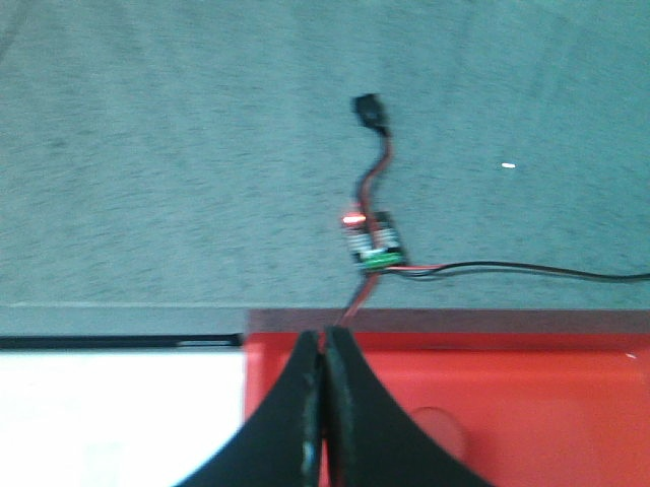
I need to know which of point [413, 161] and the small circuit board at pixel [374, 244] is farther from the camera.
point [413, 161]
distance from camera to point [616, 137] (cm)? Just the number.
41.9
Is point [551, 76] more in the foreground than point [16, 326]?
No
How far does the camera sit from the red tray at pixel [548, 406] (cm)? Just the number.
37.4
